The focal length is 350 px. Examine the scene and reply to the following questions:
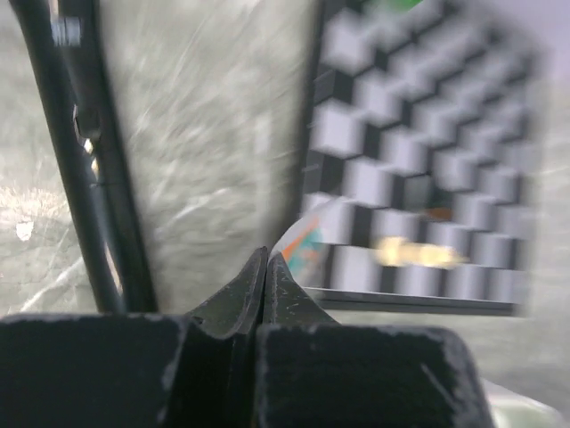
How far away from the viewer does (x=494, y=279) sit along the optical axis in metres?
0.371

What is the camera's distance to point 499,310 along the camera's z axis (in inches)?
14.74

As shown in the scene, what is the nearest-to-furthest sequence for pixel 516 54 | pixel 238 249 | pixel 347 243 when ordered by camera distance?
pixel 238 249 → pixel 347 243 → pixel 516 54

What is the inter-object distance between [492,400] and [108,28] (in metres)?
0.382

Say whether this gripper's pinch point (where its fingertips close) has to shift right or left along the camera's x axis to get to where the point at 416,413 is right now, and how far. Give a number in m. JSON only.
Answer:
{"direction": "right", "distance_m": 0.017}

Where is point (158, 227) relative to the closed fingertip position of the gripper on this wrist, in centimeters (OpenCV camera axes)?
(-7.6, -1.0, 8.0)

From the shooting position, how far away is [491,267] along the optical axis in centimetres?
36.7

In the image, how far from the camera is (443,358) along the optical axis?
0.032 metres

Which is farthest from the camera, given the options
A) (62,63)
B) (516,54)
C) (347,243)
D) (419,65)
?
(516,54)

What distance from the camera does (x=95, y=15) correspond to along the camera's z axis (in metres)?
0.184

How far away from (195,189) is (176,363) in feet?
0.707

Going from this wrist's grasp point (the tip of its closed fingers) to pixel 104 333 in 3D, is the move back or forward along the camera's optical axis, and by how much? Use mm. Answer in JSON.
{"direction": "back", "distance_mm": 116}

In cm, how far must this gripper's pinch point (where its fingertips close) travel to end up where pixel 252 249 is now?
11.3

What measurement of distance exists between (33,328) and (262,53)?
26.9 centimetres

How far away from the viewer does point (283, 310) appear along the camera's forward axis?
3.26 inches

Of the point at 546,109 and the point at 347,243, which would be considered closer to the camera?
the point at 347,243

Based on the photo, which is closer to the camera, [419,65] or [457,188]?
[419,65]

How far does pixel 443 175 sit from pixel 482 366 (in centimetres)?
23.0

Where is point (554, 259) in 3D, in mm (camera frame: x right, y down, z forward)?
(370, 60, 471)

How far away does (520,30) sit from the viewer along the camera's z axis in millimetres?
393

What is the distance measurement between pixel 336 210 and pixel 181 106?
5.35 inches

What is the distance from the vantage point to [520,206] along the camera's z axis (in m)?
0.395

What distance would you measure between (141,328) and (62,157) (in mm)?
183

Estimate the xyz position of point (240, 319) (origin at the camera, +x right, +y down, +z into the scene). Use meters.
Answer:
(-0.010, 0.023, 0.077)

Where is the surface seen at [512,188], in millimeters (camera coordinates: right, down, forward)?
(256, -31, 387)

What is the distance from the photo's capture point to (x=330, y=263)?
0.885 feet

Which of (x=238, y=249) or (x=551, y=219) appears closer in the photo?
(x=238, y=249)
